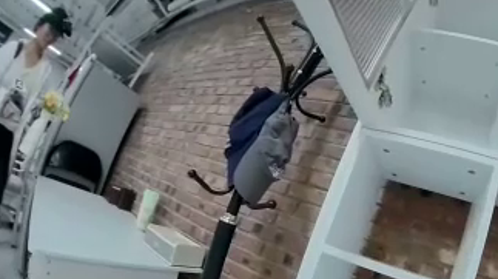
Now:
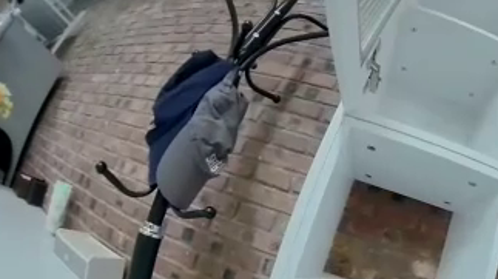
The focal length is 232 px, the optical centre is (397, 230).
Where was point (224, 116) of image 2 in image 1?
[281, 135]
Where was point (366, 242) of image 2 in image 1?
[397, 232]
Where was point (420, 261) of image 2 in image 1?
[446, 249]
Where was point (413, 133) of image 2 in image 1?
[413, 135]
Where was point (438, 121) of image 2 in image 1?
[459, 123]
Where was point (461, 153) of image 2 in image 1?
[453, 146]
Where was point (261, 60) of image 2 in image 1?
[309, 89]
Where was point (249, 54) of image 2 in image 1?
[296, 87]
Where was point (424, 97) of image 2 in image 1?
[446, 104]
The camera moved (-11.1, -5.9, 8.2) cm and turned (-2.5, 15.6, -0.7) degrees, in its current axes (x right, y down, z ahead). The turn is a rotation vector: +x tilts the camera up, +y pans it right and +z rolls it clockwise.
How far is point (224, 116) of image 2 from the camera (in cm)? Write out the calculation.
Match in image 1: (281, 135)
Lens distortion: too large to triangulate
Depth ≈ 37.1 cm
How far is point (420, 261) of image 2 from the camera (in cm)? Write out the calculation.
Match in image 1: (446, 249)
Lens distortion: small
Corrected for the turn = (446, 249) rotated by (2.5, -15.6, 0.7) degrees = (382, 239)
Shift in x = 382 - 420 = -38 px
Pixels from centre = 382 - 397 = -15 px
Depth = (focal length × move right - pixels from centre × move ahead) / shift = (232 × (-11.1) - (-15) × 8.2) / (-38) = (-2575.2 - (-123)) / (-38) = -2452.2 / (-38) = 64.5 cm
